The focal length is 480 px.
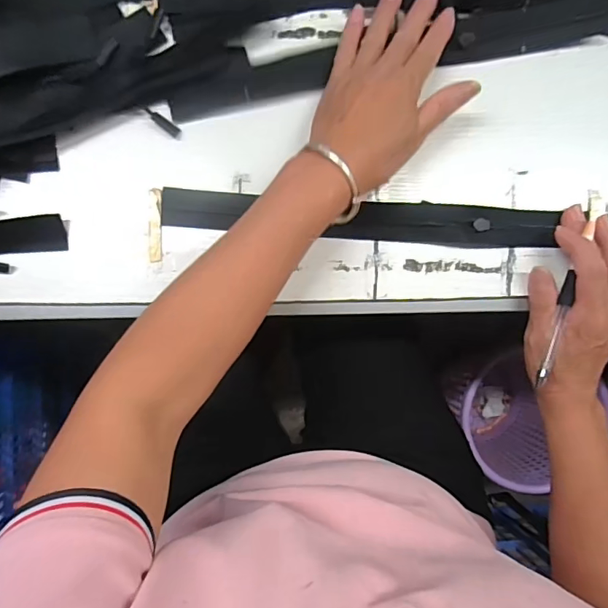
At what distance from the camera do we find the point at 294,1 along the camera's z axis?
40.7cm

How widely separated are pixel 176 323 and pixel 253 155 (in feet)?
0.58

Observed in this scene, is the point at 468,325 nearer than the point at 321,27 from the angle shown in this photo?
No

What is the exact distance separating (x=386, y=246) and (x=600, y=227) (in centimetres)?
17.2

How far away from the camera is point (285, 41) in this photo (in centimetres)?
40.6

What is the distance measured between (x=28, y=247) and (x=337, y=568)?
0.34 m

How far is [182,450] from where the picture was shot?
0.57 metres

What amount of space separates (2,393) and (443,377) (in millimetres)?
811

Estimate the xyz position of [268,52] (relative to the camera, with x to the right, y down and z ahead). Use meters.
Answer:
(-0.030, -0.201, 0.403)

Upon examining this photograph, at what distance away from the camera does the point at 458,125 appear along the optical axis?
425 millimetres

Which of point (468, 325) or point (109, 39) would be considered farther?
point (468, 325)

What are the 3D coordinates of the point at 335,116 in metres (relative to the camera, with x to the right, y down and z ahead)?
(0.022, -0.134, 0.362)

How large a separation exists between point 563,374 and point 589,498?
0.342ft

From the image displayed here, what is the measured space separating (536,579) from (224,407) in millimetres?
385

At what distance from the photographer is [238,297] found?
0.31 m

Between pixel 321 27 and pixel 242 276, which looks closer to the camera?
pixel 242 276

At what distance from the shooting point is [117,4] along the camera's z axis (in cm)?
39.4

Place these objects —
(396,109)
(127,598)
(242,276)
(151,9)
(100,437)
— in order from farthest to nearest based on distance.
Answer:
(151,9), (396,109), (242,276), (100,437), (127,598)

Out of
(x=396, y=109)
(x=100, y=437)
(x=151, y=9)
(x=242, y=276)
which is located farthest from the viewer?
(x=151, y=9)

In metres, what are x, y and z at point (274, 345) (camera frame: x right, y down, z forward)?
(-0.037, 0.052, 0.579)

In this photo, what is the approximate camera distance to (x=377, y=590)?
0.870 ft

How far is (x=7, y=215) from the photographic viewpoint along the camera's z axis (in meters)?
0.38

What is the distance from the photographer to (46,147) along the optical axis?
1.253 ft
